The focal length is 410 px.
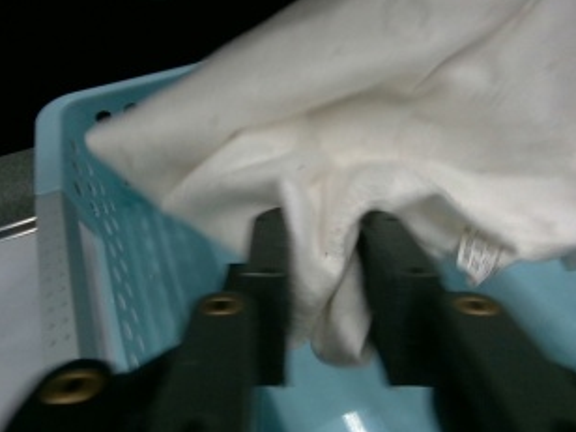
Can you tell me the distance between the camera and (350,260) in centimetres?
9.6

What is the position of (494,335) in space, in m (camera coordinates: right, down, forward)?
(0.032, 0.019, 0.063)

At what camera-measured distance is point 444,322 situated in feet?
0.222

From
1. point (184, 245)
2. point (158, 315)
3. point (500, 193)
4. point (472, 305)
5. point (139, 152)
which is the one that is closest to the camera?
point (472, 305)

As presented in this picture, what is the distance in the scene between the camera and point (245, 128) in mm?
127

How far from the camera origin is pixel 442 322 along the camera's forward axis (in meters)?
0.068

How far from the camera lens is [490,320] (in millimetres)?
66

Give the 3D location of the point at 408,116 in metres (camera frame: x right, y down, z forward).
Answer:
(0.037, -0.030, 0.124)

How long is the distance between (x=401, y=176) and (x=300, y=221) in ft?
0.103

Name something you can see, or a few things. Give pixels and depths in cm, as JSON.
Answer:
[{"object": "cloth", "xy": [416, 131], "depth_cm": 12.2}]

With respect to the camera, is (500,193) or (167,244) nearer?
(500,193)

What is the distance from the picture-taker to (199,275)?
0.752 feet

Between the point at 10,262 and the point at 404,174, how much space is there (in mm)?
239

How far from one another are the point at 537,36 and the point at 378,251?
0.077 meters

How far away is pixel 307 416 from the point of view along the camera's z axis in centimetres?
18.2

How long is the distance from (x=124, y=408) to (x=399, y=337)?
0.048m

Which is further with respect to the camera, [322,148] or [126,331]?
[126,331]

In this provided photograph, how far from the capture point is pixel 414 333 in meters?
0.076
